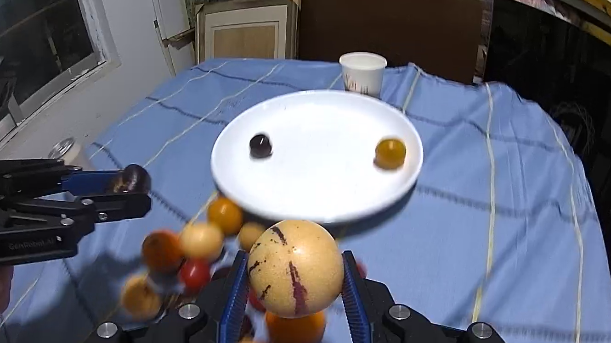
Width across the striped yellow melon, please. Answer in meters.
0.037 meters
What's the camera depth reading for the striped yellow melon? Answer in meters.
0.097 meters
